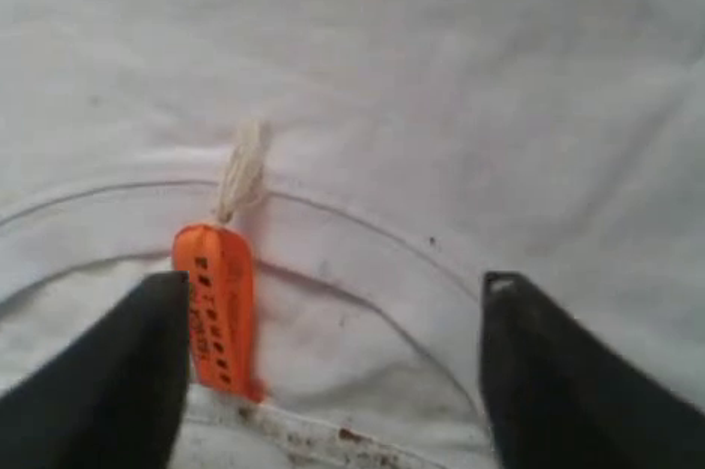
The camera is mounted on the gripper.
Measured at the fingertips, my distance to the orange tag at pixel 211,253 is 2.2 in.
